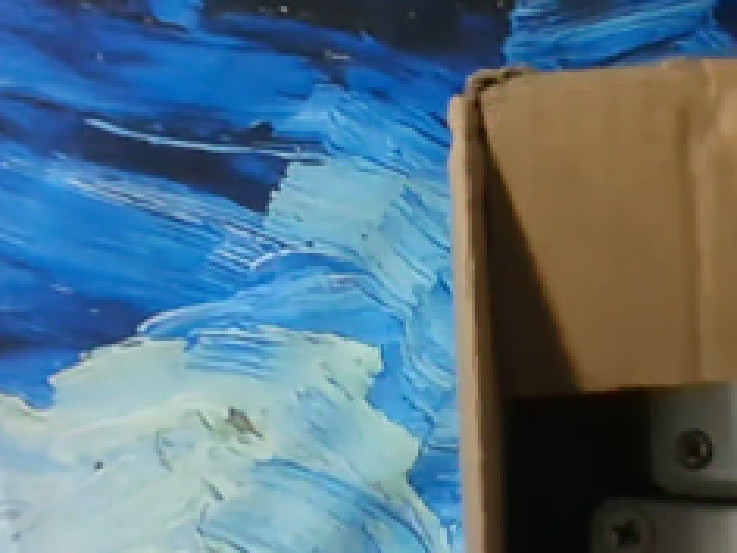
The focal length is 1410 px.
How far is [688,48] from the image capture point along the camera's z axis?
1.213 ft

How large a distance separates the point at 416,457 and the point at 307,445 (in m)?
0.029

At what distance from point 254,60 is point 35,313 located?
8.8cm

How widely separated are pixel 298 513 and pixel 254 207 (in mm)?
81

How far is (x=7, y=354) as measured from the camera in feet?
1.252

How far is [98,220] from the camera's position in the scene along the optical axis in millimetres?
381

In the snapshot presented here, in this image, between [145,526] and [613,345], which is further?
[145,526]

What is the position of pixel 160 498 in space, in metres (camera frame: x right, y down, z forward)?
(-0.053, 0.057, 0.376)

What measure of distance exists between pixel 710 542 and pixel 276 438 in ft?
0.425

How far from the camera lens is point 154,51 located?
38.2 centimetres

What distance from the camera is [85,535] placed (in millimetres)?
377

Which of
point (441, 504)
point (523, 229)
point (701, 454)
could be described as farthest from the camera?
point (441, 504)

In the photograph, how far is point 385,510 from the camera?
14.56 inches

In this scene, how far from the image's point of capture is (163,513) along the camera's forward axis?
37.6 centimetres

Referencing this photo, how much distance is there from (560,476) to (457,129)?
0.250 feet

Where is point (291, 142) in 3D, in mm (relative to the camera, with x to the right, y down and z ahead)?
(-20, -36, 378)

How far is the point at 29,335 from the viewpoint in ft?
1.251

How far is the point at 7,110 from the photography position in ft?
1.263

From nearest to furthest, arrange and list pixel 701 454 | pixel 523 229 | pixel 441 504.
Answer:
pixel 523 229 < pixel 701 454 < pixel 441 504

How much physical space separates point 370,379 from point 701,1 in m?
0.134

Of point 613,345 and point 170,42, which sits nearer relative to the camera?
point 613,345

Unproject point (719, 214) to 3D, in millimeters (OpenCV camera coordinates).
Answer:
(63, -11, 250)
